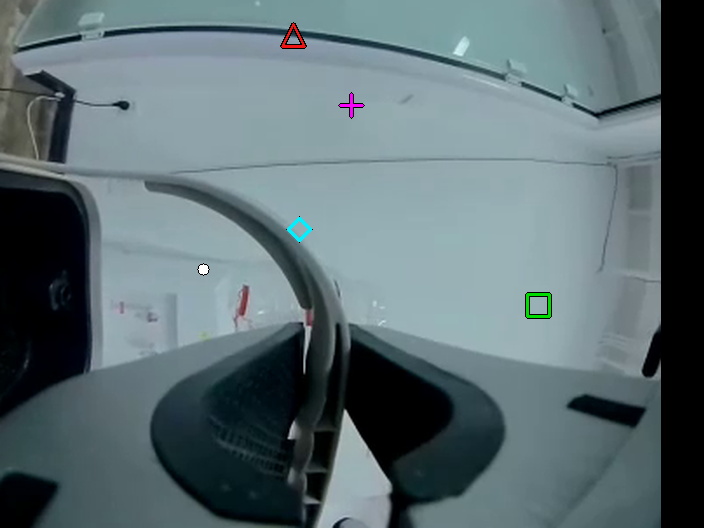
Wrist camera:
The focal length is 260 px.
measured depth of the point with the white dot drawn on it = 84.5 cm
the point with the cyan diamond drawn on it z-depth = 88.5 cm
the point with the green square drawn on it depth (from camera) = 118.2 cm
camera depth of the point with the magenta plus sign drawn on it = 82.3 cm
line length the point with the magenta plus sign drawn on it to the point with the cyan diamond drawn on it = 48.6 cm
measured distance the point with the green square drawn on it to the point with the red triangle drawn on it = 156.4 cm
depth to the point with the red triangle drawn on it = 50.0 cm
